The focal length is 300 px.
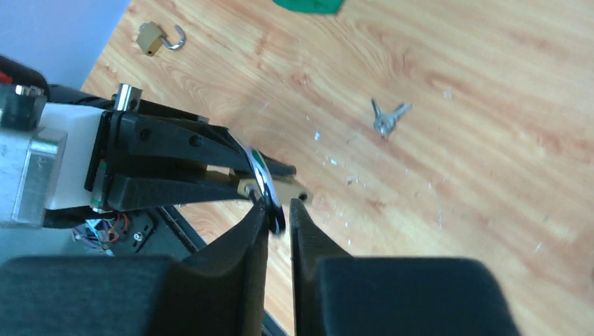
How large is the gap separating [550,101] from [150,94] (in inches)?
22.07

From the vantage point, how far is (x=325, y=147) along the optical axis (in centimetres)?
39.2

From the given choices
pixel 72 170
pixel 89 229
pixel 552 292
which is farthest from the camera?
pixel 89 229

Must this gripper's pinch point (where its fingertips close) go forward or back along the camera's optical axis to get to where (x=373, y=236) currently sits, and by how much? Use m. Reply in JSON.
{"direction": "forward", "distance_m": 0.207}

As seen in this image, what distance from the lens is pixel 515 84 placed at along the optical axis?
0.318 meters

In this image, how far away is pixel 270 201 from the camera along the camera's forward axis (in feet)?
0.452

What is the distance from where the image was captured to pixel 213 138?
212mm

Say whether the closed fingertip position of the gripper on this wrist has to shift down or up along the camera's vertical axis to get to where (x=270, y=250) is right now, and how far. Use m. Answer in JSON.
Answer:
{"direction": "down", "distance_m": 0.094}

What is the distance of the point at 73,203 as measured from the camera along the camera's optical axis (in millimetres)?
165

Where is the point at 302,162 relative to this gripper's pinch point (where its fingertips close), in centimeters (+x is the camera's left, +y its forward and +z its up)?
(-1.7, 25.3, 2.4)

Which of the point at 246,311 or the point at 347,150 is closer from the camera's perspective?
the point at 246,311

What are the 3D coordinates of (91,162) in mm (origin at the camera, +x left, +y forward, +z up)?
(113, 167, 2)

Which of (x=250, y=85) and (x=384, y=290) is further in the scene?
(x=250, y=85)

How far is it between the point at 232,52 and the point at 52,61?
410mm

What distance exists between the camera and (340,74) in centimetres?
39.4

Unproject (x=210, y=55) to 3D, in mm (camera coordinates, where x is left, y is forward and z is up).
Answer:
(134, 482, 177)

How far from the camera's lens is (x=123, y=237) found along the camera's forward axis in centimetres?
50.0

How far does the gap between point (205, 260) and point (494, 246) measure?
334mm

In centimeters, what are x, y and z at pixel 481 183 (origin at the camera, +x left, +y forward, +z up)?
(-20.0, 32.0, -1.9)

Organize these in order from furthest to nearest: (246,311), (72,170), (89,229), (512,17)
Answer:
(89,229) > (512,17) > (72,170) > (246,311)

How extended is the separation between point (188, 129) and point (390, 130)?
0.246 meters

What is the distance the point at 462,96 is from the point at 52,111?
1.198 feet

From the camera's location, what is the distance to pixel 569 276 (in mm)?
284

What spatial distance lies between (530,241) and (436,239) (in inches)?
3.40

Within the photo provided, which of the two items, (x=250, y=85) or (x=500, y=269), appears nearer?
(x=500, y=269)

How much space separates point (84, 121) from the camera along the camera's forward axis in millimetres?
159

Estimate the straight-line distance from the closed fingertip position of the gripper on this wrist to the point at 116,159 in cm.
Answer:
10.2
